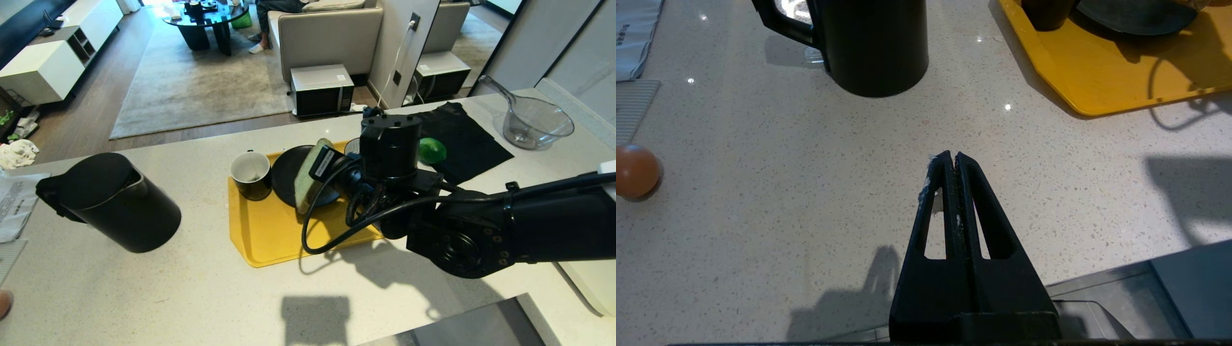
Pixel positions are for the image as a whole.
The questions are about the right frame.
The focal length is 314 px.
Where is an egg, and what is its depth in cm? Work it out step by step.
Position in the image: (635, 171)
Endpoints: (638, 146), (638, 199)
Size in the image = 199 - 146 = 53 px
True size ≈ 5.4 cm
Distance = focal length × true size / size in the image = 314 × 5.4 / 53 = 32.0 cm
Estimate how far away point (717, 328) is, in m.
0.269
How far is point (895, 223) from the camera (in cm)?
31.4
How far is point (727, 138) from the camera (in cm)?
35.8
